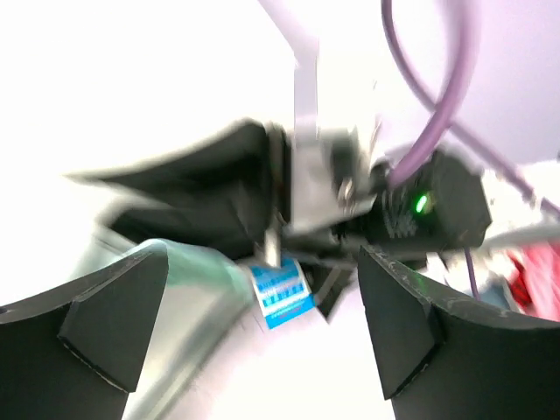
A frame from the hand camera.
The gap between the jaw tips and the tag near (284, 297) is about 17.5 centimetres.
